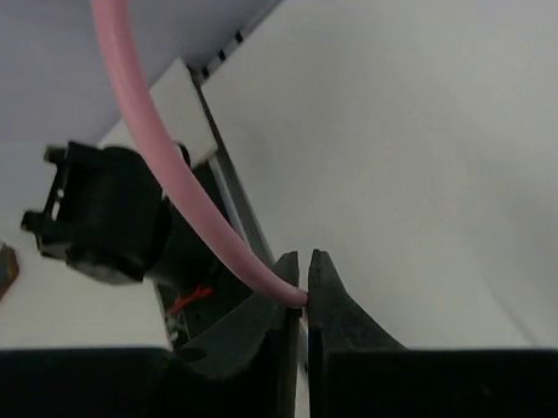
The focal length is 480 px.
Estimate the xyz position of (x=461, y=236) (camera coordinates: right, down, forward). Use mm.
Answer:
(113, 17, 287)

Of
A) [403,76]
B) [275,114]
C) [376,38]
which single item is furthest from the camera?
[275,114]

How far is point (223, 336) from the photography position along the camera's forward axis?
85 millimetres

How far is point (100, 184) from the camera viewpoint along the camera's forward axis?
0.322 metres

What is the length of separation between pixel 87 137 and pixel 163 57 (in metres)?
0.153

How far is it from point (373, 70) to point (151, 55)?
1.029 feet

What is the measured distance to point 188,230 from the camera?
1.256 ft

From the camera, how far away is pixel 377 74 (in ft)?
1.246

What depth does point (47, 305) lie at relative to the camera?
59.4 cm

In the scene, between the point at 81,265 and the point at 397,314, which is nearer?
the point at 397,314

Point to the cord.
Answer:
(143, 125)

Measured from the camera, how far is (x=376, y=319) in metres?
0.306

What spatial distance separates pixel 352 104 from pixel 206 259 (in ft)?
0.570

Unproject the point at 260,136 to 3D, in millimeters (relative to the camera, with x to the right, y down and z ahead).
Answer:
(-17, -68, 449)

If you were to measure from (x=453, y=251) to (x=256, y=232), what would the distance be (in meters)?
0.177

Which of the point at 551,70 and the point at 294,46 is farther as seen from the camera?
the point at 294,46

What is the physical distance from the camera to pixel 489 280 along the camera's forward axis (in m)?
0.266

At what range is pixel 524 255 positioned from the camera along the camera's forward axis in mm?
258
